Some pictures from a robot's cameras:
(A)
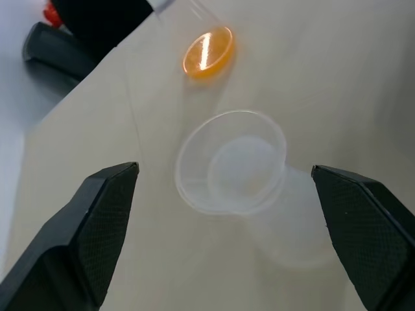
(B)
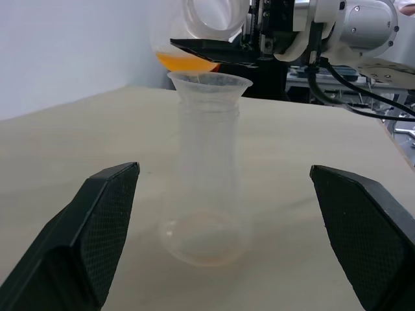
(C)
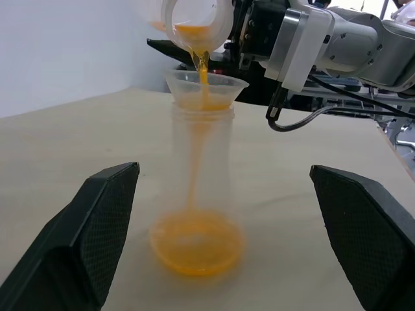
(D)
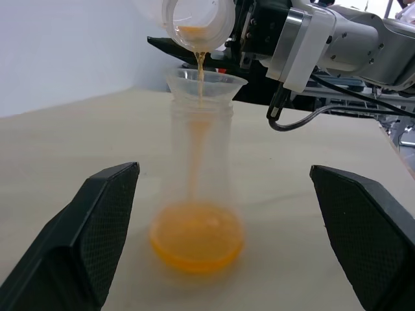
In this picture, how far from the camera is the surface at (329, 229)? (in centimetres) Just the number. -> 8.6
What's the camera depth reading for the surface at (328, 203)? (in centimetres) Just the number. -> 8.8
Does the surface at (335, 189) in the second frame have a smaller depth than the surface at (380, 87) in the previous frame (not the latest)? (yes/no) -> Yes
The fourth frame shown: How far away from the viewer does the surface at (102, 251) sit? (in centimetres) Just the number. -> 6.7
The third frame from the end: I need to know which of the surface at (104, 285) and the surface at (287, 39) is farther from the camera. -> surface at (287, 39)
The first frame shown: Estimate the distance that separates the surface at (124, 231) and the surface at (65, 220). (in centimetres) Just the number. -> 2.7
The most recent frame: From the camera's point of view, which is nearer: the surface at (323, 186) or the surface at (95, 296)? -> surface at (95, 296)
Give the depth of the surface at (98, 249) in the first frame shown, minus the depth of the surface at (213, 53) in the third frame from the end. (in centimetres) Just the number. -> -16.5
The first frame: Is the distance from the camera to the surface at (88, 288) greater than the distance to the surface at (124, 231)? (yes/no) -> No
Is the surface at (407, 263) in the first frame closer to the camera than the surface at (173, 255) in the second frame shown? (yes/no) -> Yes
